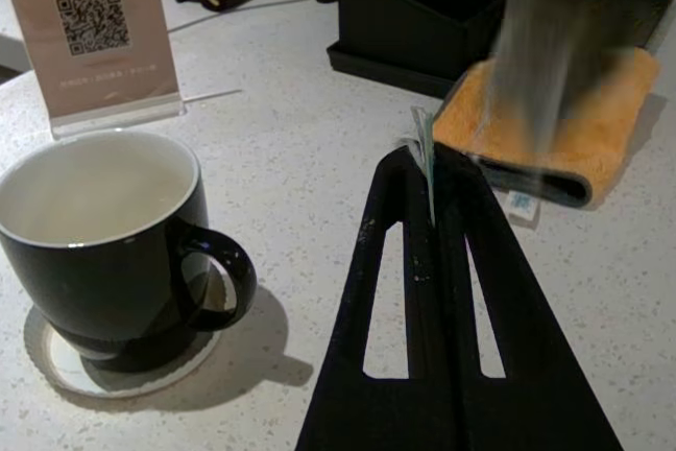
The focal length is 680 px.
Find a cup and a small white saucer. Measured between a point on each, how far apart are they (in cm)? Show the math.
Cup: pixel (96, 206), depth ≈ 33.5 cm
Small white saucer: pixel (72, 375), depth ≈ 33.5 cm
Gap in the image plane ≈ 8.6 cm
Depth gap = 33.5 − 33.5 = 0.0 cm
Distance = √(gap in the image plane² + depth gap²) = √(8.6² + 0.0²) = 8.6 cm
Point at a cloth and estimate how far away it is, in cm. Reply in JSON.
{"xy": [569, 176], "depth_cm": 43.7}
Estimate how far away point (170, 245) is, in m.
0.295
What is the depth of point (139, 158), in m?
0.335
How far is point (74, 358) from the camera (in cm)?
34.2
